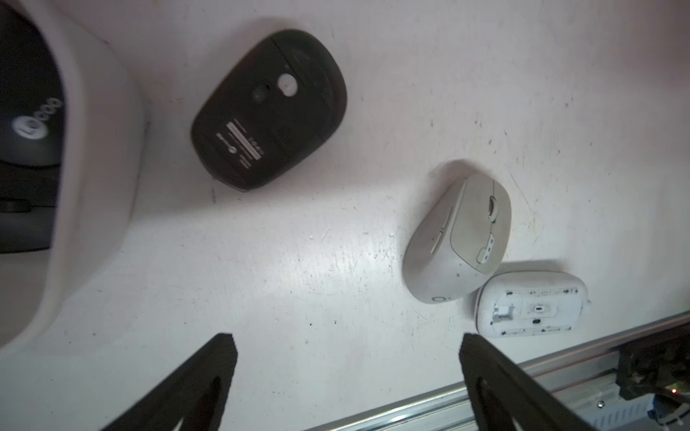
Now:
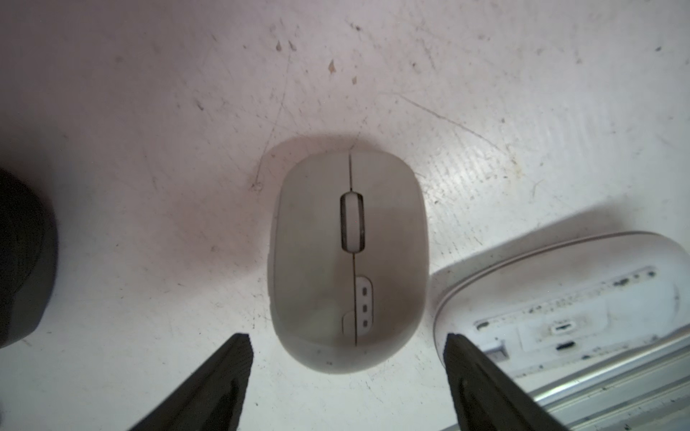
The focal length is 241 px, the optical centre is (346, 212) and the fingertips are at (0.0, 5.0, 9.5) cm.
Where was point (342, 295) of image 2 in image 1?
[483, 238]
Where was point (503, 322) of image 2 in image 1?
[518, 295]
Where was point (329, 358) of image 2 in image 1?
[460, 271]
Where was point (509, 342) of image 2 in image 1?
[516, 309]
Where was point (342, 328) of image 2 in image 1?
[478, 254]
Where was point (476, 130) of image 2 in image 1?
[526, 199]
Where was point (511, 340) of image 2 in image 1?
[517, 308]
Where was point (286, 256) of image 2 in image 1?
[464, 210]
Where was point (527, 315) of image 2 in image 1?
[528, 295]
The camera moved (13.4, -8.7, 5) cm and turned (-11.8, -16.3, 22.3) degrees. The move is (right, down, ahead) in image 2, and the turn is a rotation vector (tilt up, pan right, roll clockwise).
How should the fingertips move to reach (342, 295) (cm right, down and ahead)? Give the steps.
In image 1: (483, 238)
Lens distortion: small
Without the rotation = (483, 238) rotated by (11.8, 16.3, -22.3) degrees = (587, 104)
Disparity in x = 587 - 342 = 245 px
Pixels from centre = 587 - 346 = 241 px
Depth = (focal length · move right - pixels from centre · move ahead) / disparity = (241 · 13.4 - 241 · 5) / 245 = (3229.4 - 1205) / 245 = 2024.4 / 245 = 8.3 cm
Right of the camera ≈ -0.2 cm
Down from the camera ≈ 2.7 cm
Offset = (right, down, depth) - fingertips = (-0.2, 2.7, 8.3) - (0.0, 5.0, 9.5) = (-0.2, -2.3, -1.2) cm
Would closing now pinch that exact spot? no
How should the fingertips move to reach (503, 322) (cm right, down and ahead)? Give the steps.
In image 1: (518, 295)
Lens distortion: small
Without the rotation = (518, 295) rotated by (11.8, 16.3, -22.3) degrees = (661, 154)
Disparity in y = 154 - 322 = -168 px
Pixels from centre = 154 - 212 = -58 px
Depth = (focal length · move down - pixels from centre · move ahead) / disparity = (241 · (-8.7) - (-58) · 5) / (-168) = (-2096.7 - (-290)) / (-168) = -1806.7 / (-168) = 10.8 cm
Right of the camera ≈ 7.0 cm
Down from the camera ≈ 4.6 cm
Offset = (right, down, depth) - fingertips = (7.0, 4.6, 10.8) - (0.0, 5.0, 9.5) = (7.0, -0.4, 1.3) cm
Would closing now pinch that exact spot? no
